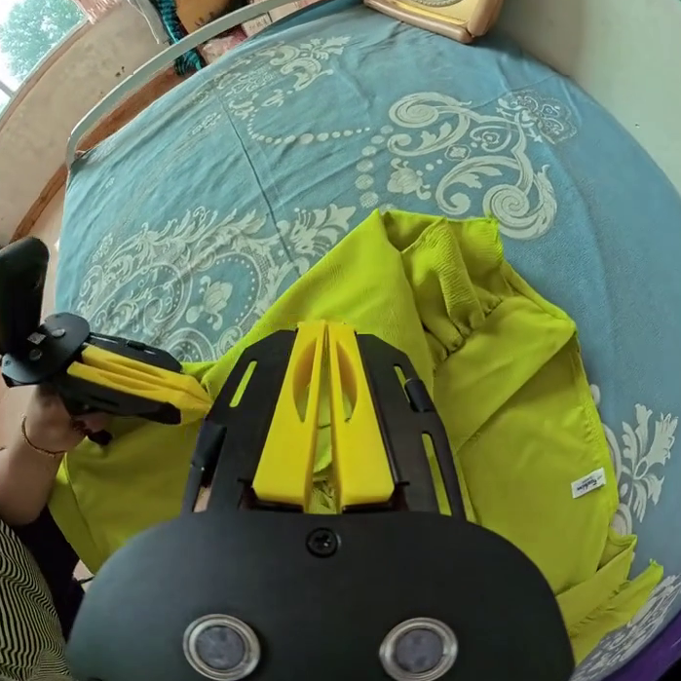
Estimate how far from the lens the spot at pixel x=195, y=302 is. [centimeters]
In this image, the depth of the spot at pixel x=195, y=302 is roughly 35.8 cm.
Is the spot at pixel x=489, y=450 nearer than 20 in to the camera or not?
Yes
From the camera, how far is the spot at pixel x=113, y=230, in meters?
In this image, the depth of the spot at pixel x=113, y=230 is roughly 0.435 m.
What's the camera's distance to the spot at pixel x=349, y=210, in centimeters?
The camera sees the spot at pixel x=349, y=210 at a depth of 34.0 cm.
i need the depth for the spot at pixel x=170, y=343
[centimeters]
The spot at pixel x=170, y=343 sits 35.3 cm from the camera.
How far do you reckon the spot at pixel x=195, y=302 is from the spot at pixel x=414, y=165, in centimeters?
Measured in 3D, the distance from the spot at pixel x=195, y=302 to the spot at pixel x=414, y=165 is 37.5 cm.
